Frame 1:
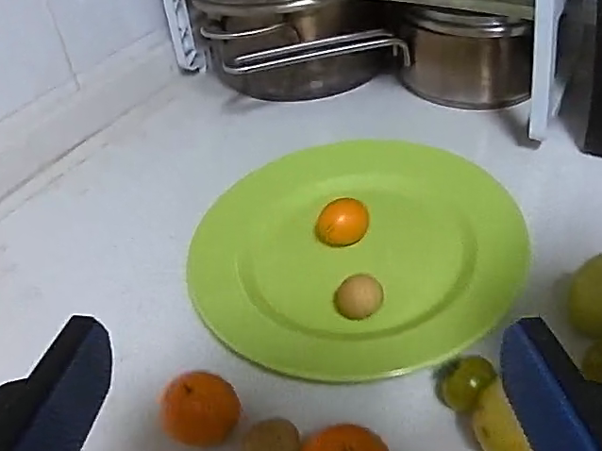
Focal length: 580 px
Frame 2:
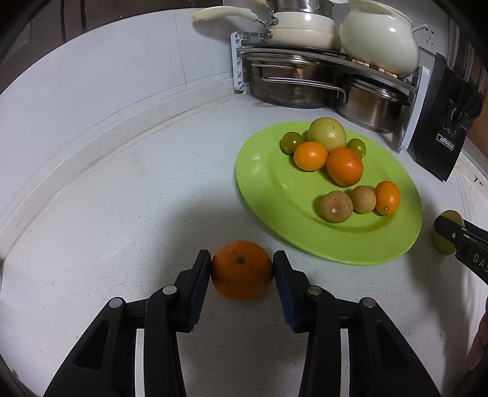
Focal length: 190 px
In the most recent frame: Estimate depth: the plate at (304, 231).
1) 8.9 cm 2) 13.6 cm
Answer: 2)
